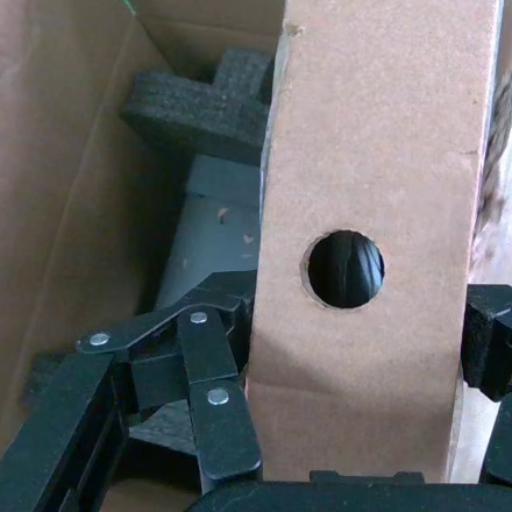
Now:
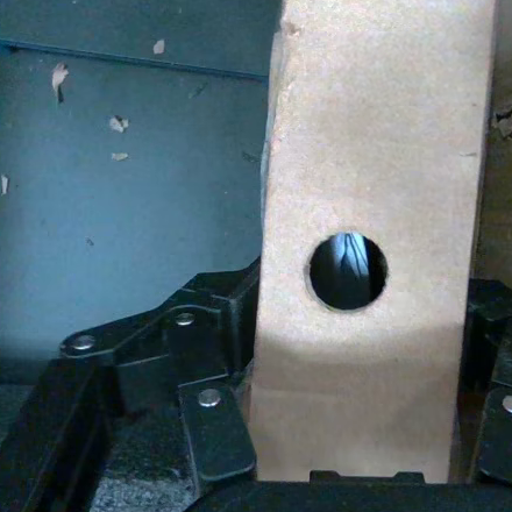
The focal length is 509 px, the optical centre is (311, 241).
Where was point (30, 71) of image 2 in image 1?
[208, 203]
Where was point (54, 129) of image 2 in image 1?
[212, 232]
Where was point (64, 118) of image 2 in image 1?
[218, 227]
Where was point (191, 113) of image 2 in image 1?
hidden
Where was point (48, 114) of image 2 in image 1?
[211, 225]
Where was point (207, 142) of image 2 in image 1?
hidden
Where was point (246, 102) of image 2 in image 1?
hidden
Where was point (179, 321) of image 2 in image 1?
on the gripper
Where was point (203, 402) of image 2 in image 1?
on the gripper
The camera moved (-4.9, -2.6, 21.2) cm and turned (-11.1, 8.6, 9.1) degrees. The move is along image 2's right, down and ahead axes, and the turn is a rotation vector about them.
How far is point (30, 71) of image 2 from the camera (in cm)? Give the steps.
Match in image 1: (208, 203)
Lens distortion: small
With the camera's turn undone = (208, 203) rotated by (11.1, -8.6, -9.1) degrees = (107, 122)
Disparity in x = 107 − 30 = 77 px
Pixels from centre = 107 − 311 = -204 px
Depth = (focal length × move right − pixels from centre × move ahead) ÷ disparity = (509 × (-4.9) − (-204) × 21.2) ÷ 77 = (-2494.1 − (-4324.8)) ÷ 77 = 1830.7 ÷ 77 = 23.8 cm
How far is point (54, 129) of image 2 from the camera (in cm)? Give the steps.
Match in image 1: (212, 232)
Lens distortion: small
With the camera's turn undone = (212, 232) rotated by (11.1, -8.6, -9.1) degrees = (119, 153)
Disparity in x = 119 − 54 = 65 px
Pixels from centre = 119 − 311 = -192 px
Depth = (focal length × move right − pixels from centre × move ahead) ÷ disparity = (509 × (-4.9) − (-192) × 21.2) ÷ 65 = (-2494.1 − (-4070.4)) ÷ 65 = 1576.3 ÷ 65 = 24.3 cm
